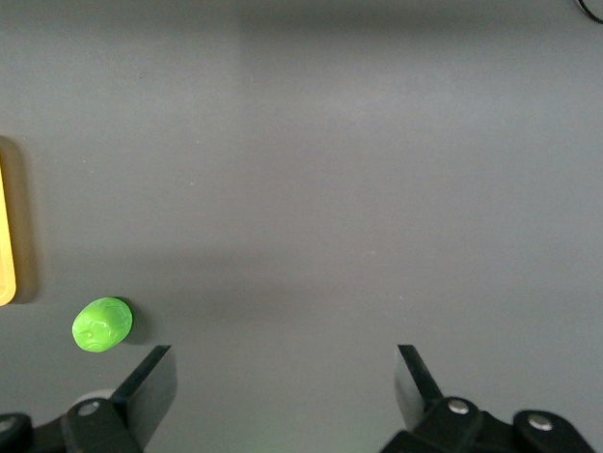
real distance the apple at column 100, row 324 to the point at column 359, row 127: 47.1 cm
